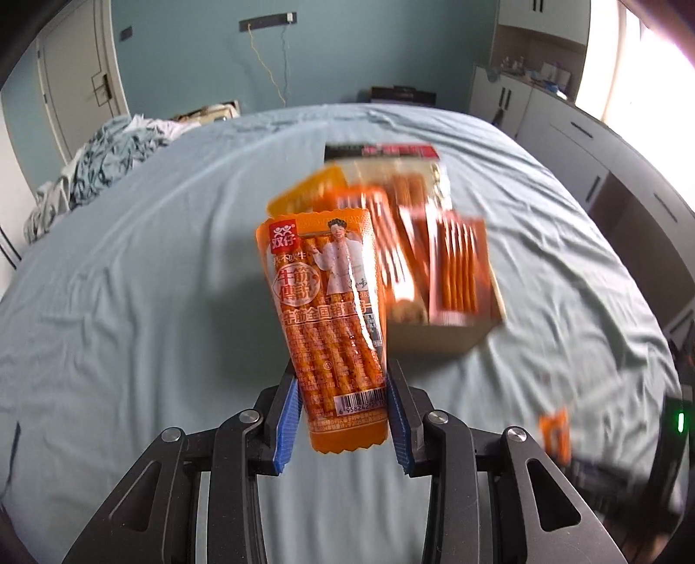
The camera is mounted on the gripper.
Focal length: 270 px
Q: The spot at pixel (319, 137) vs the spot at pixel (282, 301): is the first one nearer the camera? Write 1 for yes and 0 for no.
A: 0
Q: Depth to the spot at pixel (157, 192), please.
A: 43.6 cm
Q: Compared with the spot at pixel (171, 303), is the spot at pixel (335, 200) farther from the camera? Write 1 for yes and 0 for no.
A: 0
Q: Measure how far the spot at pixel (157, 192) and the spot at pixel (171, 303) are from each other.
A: 33.0 cm
